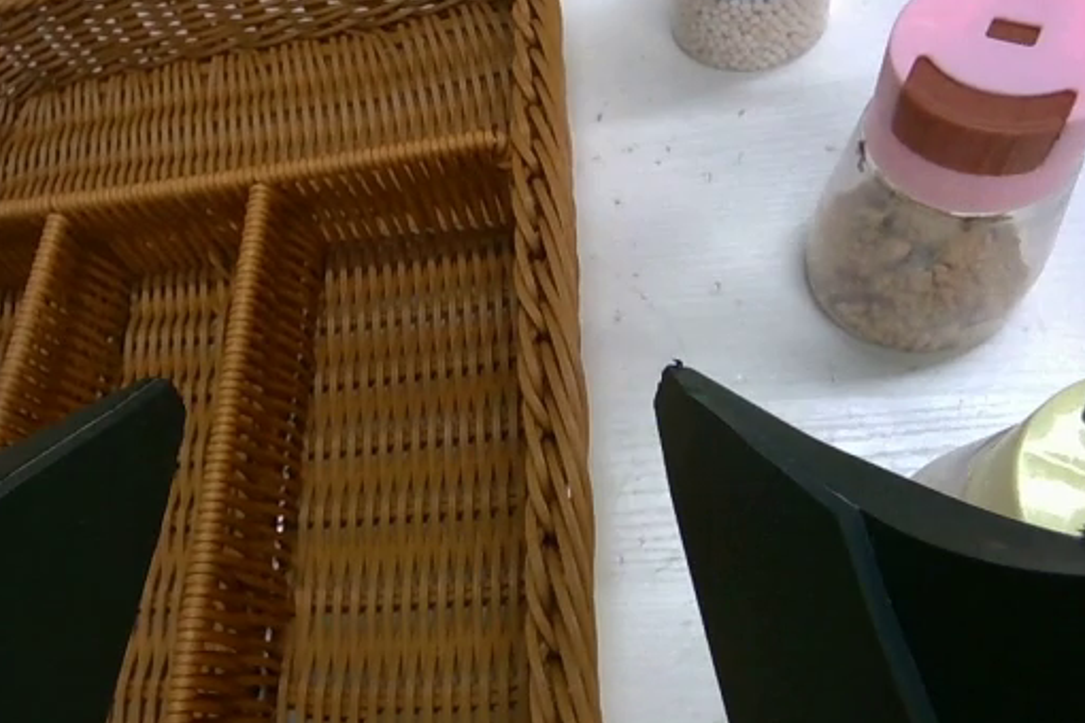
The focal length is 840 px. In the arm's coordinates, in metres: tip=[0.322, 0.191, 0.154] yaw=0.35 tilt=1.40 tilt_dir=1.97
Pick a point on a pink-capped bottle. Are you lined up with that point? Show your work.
Pink-capped bottle: at (935, 228)
Going straight down, the gripper lands at: (513, 500)
Gap right in the picture ≈ 0.111 m
Gap up in the picture ≈ 0.054 m
Picture right, in the arm's axes = (cos(yaw), sin(yaw)) = (cos(0.35), sin(0.35)) = (0.939, 0.343)
Picture up, in the arm's axes = (-sin(yaw), cos(yaw)) = (-0.343, 0.939)
Move = gap right × picture right + gap up × picture up = 0.111 × (0.939, 0.343) + 0.054 × (-0.343, 0.939) = (0.086, 0.089) m
New position = tip + move = (0.322, 0.191) + (0.086, 0.089) = (0.408, 0.280) m
Distance to move = √(0.086² + 0.089²) = 0.124 m
Lined up (within 0.02 m)? 0.124 ≥ 0.02, so no
